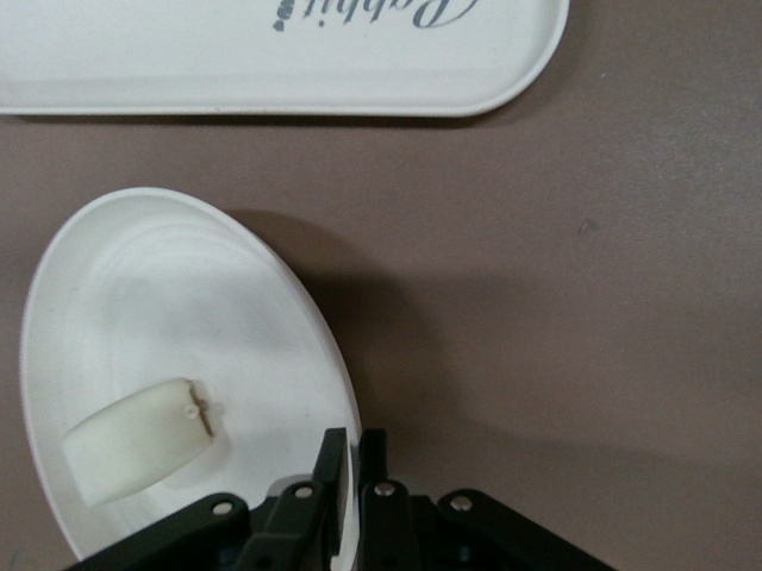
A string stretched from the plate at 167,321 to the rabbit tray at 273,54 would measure 127 mm.
